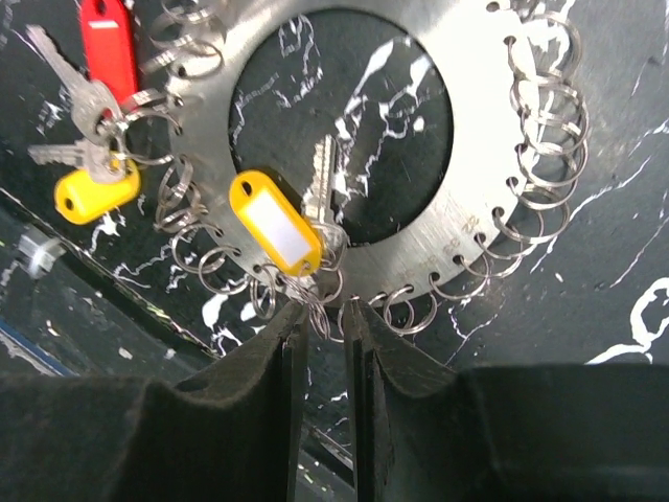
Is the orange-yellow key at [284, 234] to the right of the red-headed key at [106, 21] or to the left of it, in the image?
right
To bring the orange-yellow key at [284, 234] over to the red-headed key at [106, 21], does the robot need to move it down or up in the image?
up
